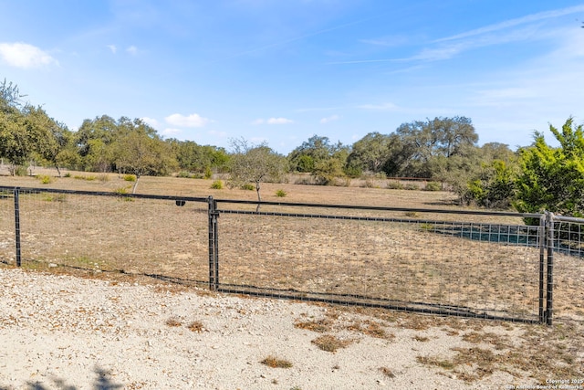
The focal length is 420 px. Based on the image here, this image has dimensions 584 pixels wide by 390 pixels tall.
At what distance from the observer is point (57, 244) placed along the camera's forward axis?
8891 mm

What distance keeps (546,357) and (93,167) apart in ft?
184

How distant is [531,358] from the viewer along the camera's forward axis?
382 centimetres

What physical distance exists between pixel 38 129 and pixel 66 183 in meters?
13.2

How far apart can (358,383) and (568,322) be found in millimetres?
2960

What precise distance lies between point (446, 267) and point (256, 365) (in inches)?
213

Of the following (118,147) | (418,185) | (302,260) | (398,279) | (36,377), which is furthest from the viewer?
(418,185)

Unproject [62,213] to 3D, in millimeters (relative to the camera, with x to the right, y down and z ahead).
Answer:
(-7372, 586, 13648)

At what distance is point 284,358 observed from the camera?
3770 millimetres

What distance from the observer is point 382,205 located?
24328 mm

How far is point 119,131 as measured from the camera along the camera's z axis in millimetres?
75750

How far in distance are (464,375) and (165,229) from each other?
981 centimetres

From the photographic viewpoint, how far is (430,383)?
3.37 meters

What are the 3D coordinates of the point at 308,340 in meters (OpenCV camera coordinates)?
(0.17, 1.44, 4.21)

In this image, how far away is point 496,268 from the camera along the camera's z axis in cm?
793

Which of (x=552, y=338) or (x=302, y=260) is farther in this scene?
(x=302, y=260)

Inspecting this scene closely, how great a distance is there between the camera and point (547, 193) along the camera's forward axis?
38.7 feet

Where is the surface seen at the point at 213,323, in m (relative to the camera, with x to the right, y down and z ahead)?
(-0.84, 1.39, 4.60)

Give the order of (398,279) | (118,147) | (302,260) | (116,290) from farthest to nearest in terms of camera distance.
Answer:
(118,147) → (302,260) → (398,279) → (116,290)

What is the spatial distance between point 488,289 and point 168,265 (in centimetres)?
527

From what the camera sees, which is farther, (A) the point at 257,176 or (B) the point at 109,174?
(B) the point at 109,174

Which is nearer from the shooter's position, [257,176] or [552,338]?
[552,338]

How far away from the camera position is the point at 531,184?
487 inches
